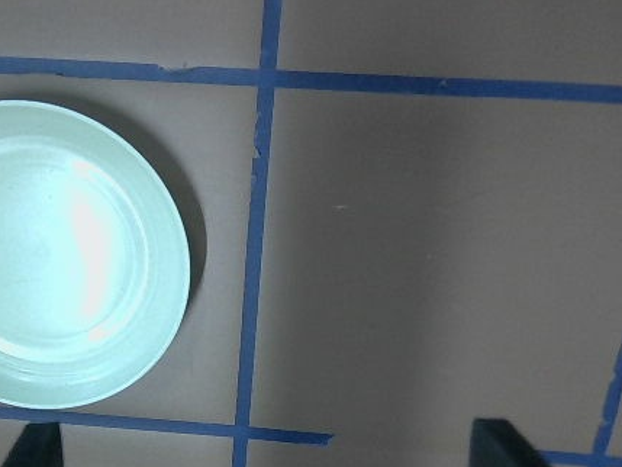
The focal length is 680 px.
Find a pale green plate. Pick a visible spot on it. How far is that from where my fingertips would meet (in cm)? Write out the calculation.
Where the fingertips would meet: at (264, 436), depth ≈ 15.9 cm
Pale green plate: at (32, 254), depth ≈ 43.5 cm
Ahead = object depth - fingertip depth = 43.5 - 15.9 = 27.6 cm
Right of the fingertips ≈ -12.9 cm
Down from the fingertips ≈ -5.0 cm
Distance = sqrt(ahead^2 + right^2 + down^2) = sqrt(27.6^2 + (-12.9)^2 + (-5.0)^2) = 30.9 cm
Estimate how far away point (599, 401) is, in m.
0.441
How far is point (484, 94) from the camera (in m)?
0.386
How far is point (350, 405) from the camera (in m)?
0.458
